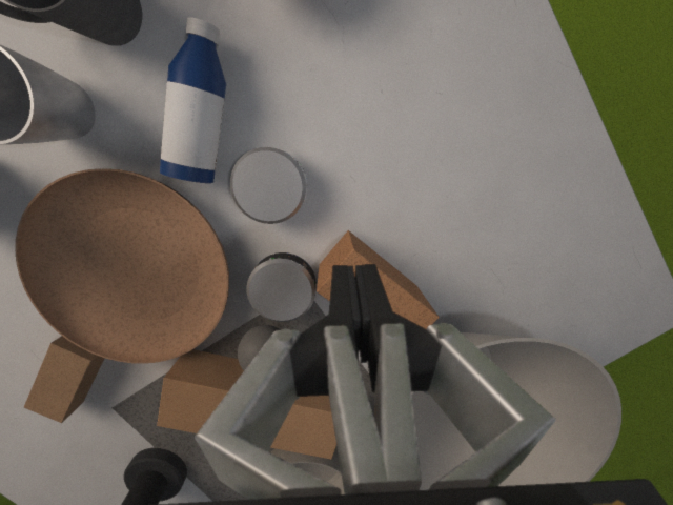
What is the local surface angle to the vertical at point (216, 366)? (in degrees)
0

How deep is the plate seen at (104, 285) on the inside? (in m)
0.030

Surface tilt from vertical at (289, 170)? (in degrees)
89

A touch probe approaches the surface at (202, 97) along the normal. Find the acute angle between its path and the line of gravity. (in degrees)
35

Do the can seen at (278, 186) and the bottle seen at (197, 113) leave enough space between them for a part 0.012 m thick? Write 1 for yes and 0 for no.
1

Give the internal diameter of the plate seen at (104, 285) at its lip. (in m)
0.243

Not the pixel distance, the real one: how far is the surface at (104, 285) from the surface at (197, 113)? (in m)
0.267

